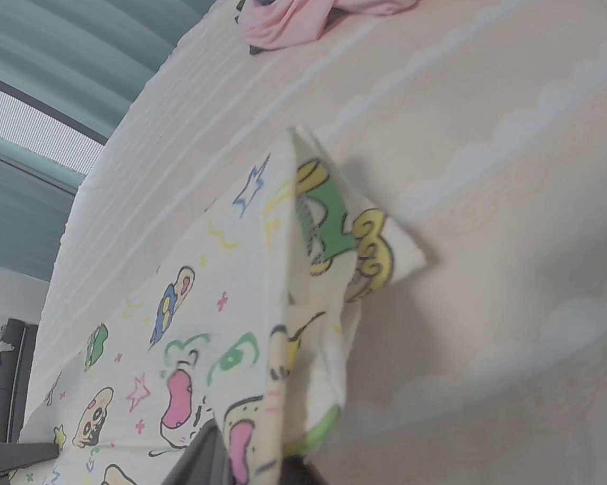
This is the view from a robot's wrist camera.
farther item, the point at (15, 415) vs the point at (466, 407):
The point at (15, 415).
line length the point at (76, 44) to the point at (449, 84):
1606 millimeters.
the point at (76, 44) camera range:
880 millimeters.
direct distance the point at (15, 415)–the point at (100, 140):
2050 millimeters.
